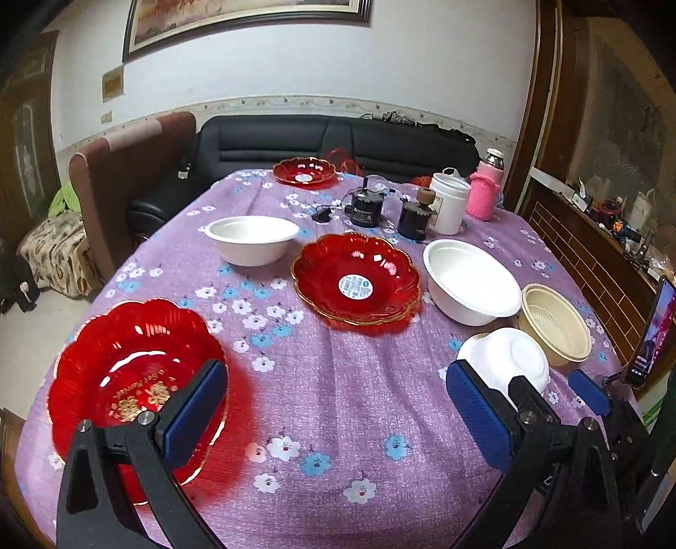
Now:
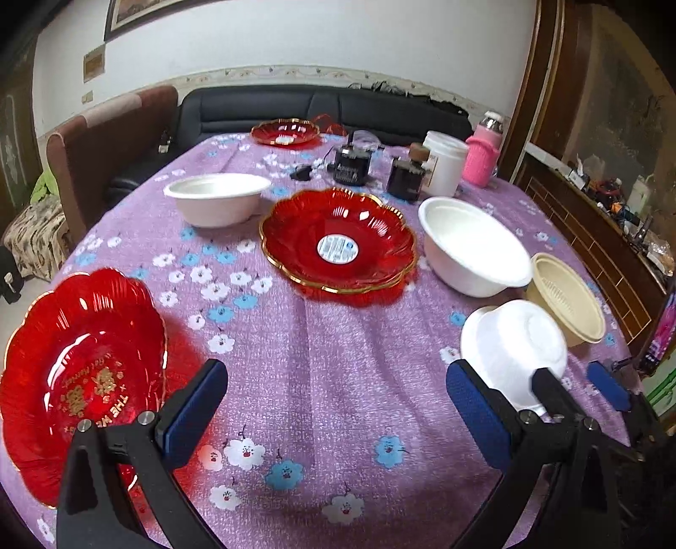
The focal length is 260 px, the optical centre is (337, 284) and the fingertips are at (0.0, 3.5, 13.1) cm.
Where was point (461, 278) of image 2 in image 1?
[457, 310]
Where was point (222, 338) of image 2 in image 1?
[264, 359]
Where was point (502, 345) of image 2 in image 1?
[490, 366]
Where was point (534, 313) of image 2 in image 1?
[519, 339]
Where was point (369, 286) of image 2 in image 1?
[381, 319]
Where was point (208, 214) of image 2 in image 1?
[246, 256]
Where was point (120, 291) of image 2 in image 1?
[174, 319]
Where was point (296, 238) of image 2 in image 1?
[322, 278]
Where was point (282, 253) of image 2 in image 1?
[310, 291]
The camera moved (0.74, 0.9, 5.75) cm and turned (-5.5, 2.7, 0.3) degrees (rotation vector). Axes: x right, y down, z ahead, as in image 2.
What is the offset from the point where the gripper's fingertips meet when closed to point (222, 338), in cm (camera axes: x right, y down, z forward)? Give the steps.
Match in image 1: (264, 359)
Lens distortion: too large to triangulate
Estimated depth: about 19.1 cm
Right of the camera: about -9.2 cm
Down from the camera: about 4.3 cm
Offset = (right, down, depth) - fingertips = (-9.2, 4.3, 19.1) - (0.0, 3.5, 13.1) = (-9.2, 0.8, 6.0) cm
Would the fingertips close on that exact spot? no
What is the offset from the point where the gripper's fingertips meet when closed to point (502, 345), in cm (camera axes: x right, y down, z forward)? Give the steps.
Match in image 1: (490, 366)
Lens distortion: significant, but it mostly cancels in the depth
With the camera's turn undone = (490, 366) rotated by (5.5, -2.7, -0.3) degrees = (471, 337)
Disparity in x = 471 - 502 = -31 px
Pixels from centre = 471 - 337 = 134 px
Depth = (focal length * move right - pixels from centre * move ahead) / disparity = (260 * 0.74 - 134 * 5.75) / (-31) = (192.4 - 770.5) / (-31) = -578.1 / (-31) = 18.6 cm
Right of the camera: about 14.2 cm
Down from the camera: about 5.3 cm
Offset = (right, down, depth) - fingertips = (14.2, 5.3, 18.6) - (0.0, 3.5, 13.1) = (14.2, 1.8, 5.5) cm
Would the fingertips close on that exact spot? no
